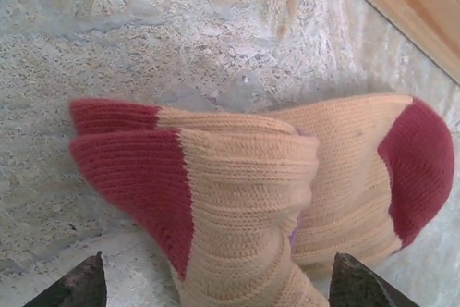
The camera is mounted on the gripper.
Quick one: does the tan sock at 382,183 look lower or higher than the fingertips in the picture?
Higher.
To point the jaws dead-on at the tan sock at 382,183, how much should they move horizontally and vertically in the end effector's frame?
Right 3.1 inches, down 0.8 inches.
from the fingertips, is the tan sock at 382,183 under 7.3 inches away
Yes.
